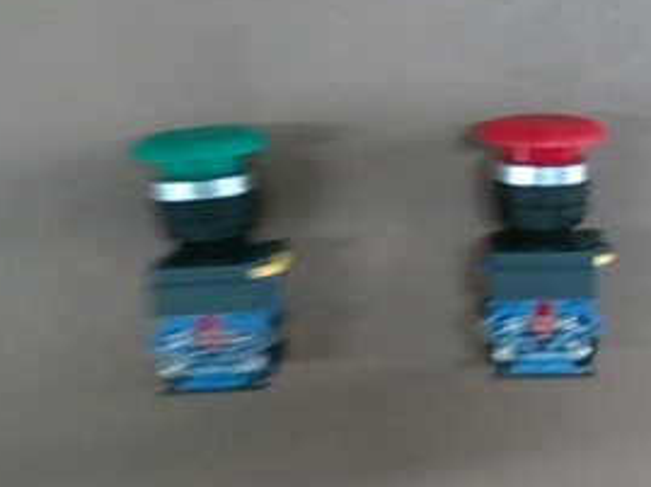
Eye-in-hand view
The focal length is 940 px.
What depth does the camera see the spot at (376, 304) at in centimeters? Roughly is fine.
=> approx. 31cm
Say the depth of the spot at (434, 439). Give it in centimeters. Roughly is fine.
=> approx. 32cm
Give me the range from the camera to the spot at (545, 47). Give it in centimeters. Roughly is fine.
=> approx. 29cm
